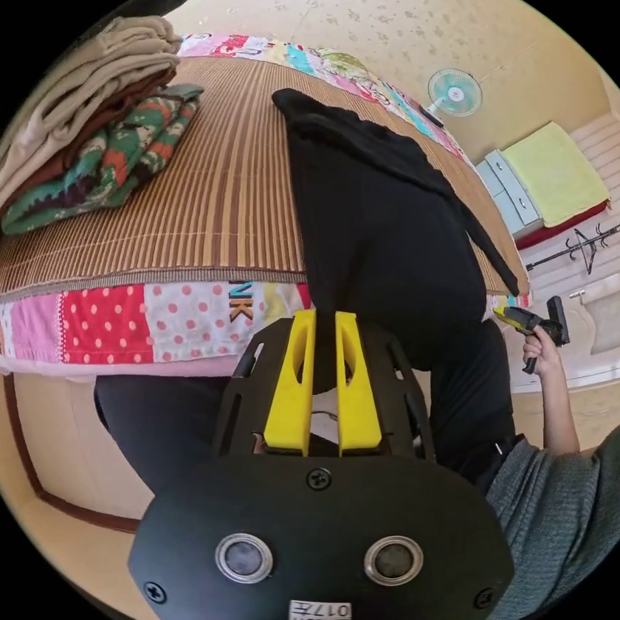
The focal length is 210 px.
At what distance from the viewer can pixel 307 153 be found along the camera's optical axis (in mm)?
279

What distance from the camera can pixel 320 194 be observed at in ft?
0.860

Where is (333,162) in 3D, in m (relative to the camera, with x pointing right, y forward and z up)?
(0.035, 0.293, 0.245)

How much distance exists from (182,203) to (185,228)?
0.036 meters

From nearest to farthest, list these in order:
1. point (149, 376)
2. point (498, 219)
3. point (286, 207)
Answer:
point (149, 376) < point (286, 207) < point (498, 219)

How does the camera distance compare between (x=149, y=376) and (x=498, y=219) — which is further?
(x=498, y=219)

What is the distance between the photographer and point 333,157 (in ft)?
0.970

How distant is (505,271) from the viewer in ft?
1.640

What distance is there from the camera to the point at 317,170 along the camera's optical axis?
0.906 feet

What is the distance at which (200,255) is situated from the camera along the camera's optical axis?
0.179m

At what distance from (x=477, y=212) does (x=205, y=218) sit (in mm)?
881

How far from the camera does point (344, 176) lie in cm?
29.0

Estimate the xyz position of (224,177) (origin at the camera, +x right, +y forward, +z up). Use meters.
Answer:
(-0.106, 0.213, 0.159)

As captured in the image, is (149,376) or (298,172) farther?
(298,172)

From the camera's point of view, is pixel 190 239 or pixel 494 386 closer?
pixel 190 239

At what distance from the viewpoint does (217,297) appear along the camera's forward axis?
0.183 m

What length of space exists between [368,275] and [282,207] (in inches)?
5.41

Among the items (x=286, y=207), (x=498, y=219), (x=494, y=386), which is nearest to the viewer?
(x=286, y=207)

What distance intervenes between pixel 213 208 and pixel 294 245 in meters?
0.099

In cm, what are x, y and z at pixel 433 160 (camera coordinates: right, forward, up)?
(43.1, 55.2, 54.8)

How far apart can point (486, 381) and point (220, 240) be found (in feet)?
1.936

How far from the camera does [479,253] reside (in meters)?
0.471

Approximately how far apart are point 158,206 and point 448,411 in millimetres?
651
